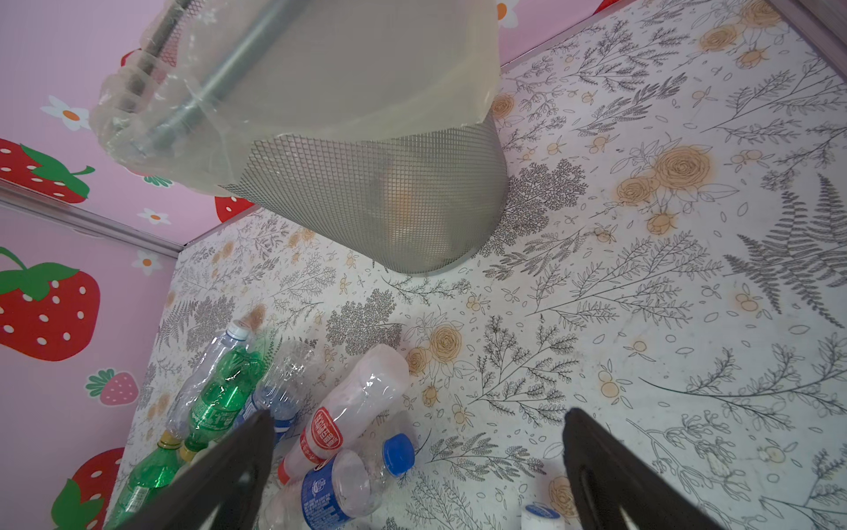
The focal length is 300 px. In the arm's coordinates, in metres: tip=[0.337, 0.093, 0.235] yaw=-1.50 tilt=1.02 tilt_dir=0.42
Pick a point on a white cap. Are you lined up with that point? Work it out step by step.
White cap: at (534, 512)
Where the gripper would land, going straight down: (535, 419)
Offset right in the picture ≈ -0.005 m
Offset up in the picture ≈ -0.056 m
Picture right, in the arm's axes = (cos(yaw), sin(yaw)) = (cos(-1.50), sin(-1.50)) = (0.071, -0.997)
Picture up, in the arm's axes = (-sin(yaw), cos(yaw)) = (0.997, 0.071)
Move = offset right · picture right + offset up · picture up = -0.005 · (0.071, -0.997) + (-0.056) · (0.997, 0.071) = (-0.056, 0.001) m
New position = tip + move = (0.337, 0.093) + (-0.056, 0.001) = (0.281, 0.094) m
Length of the move = √((-0.056)² + 0.001²) = 0.056 m
Lined up (within 0.02 m)? 0.056 ≥ 0.02, so no
